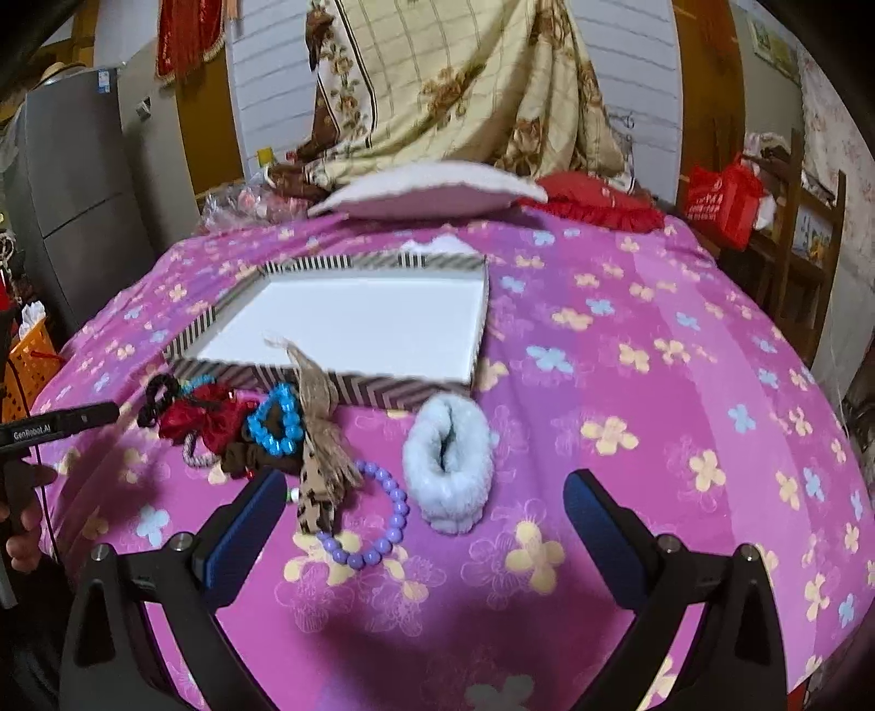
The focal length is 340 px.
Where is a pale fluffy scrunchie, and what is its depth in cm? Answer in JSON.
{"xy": [448, 453], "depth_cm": 19.6}
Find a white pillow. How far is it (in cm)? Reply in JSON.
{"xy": [426, 188], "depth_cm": 51.7}
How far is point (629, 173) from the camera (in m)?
0.828
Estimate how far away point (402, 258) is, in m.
0.406
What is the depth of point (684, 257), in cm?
47.4
